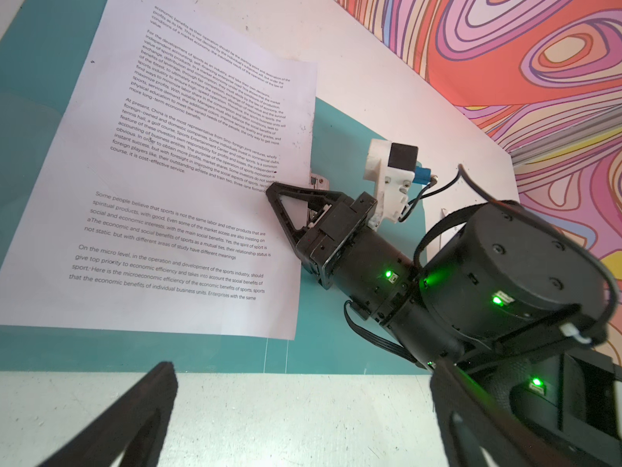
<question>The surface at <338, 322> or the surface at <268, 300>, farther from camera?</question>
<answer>surface at <338, 322></answer>
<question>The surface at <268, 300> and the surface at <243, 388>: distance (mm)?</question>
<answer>70</answer>
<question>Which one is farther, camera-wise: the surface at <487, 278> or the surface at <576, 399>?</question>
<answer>surface at <576, 399></answer>
